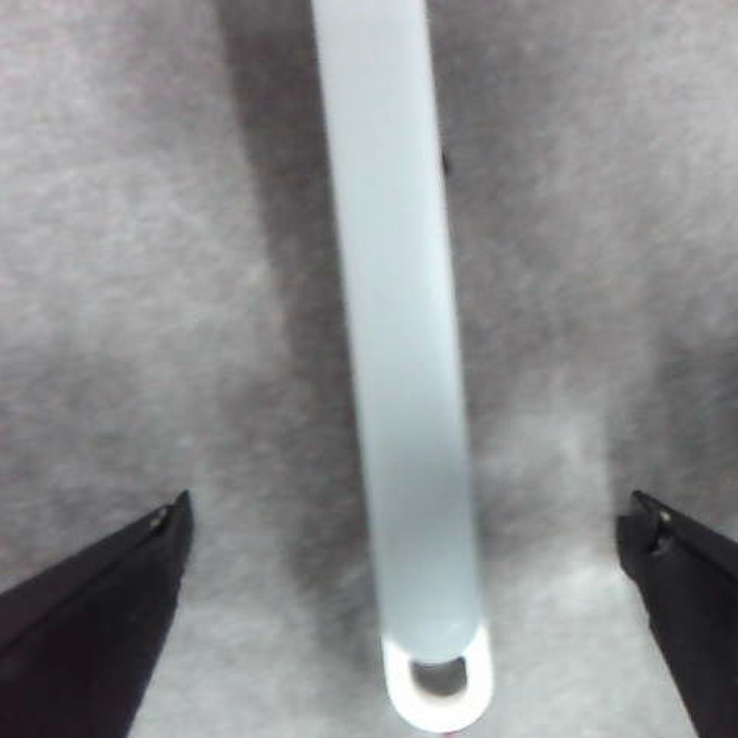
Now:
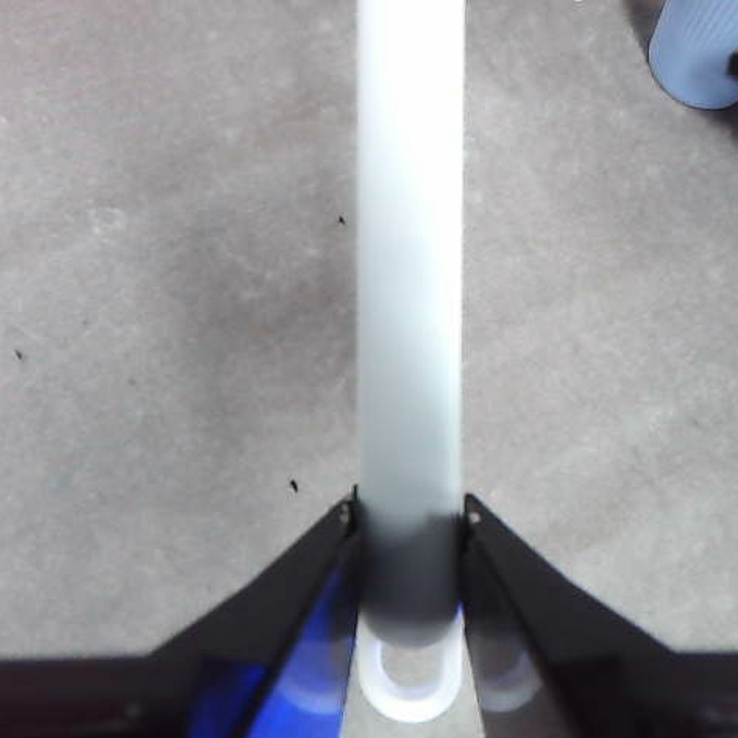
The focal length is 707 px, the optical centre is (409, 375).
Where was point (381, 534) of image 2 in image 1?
moved
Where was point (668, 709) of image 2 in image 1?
on the gripper
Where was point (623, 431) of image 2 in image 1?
out of view
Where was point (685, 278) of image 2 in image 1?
out of view
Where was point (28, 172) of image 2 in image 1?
out of view
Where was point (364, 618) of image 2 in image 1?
moved
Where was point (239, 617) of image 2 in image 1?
on the gripper
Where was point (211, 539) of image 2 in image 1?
out of view
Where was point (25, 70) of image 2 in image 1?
out of view
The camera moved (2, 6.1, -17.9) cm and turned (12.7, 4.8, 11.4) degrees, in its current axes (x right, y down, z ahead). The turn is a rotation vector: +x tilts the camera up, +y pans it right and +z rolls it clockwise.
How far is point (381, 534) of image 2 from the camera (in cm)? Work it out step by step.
Match in image 1: it moved, so can't triangulate
Depth ≈ 11.8 cm
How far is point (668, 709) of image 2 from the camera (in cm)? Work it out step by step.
Match in image 1: it moves with the camera, so can't triangulate
Depth ≈ 5.2 cm
